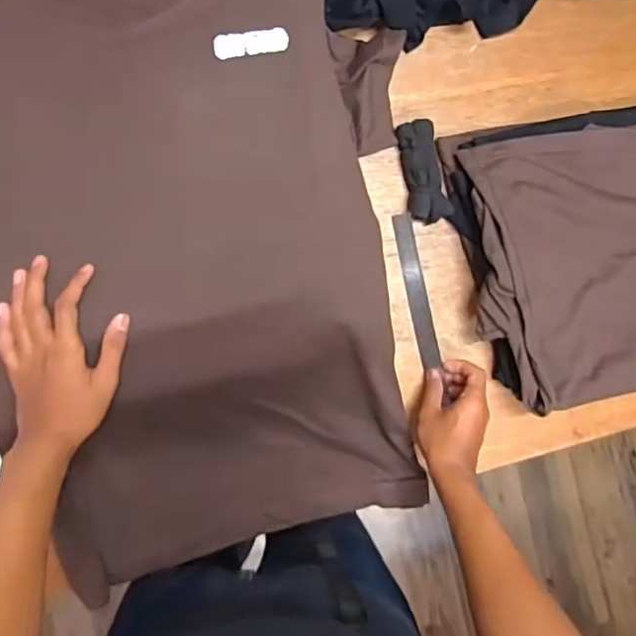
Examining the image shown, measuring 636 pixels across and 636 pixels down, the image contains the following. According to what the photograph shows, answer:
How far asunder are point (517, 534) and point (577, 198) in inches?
45.39

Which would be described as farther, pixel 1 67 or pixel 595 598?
pixel 595 598

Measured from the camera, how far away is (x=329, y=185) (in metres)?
0.65

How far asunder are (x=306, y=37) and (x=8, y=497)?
0.53 metres

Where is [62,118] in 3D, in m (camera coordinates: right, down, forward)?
(-0.274, -0.217, 0.598)

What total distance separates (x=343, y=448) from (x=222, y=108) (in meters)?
0.41

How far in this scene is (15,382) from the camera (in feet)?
1.85

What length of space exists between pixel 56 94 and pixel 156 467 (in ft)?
1.41

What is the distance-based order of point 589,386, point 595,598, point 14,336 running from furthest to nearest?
1. point 595,598
2. point 589,386
3. point 14,336

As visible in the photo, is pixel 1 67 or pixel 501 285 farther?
pixel 501 285

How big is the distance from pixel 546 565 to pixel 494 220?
1257 mm

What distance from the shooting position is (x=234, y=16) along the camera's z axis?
1.955 ft

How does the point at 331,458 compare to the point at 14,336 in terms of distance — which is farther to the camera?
the point at 331,458

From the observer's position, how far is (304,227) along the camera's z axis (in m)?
0.66

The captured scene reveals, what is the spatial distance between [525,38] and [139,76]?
514mm

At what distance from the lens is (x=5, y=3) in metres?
0.56

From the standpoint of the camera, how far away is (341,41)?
72.2 centimetres

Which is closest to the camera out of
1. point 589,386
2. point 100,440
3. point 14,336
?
point 14,336

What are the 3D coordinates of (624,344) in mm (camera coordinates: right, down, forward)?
(386, 27, 761)

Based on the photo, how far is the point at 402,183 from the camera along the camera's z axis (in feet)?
2.42

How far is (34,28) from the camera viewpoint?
57.3 cm

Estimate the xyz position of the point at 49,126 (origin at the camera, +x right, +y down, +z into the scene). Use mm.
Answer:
(-287, -208, 596)

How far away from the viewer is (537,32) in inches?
29.86
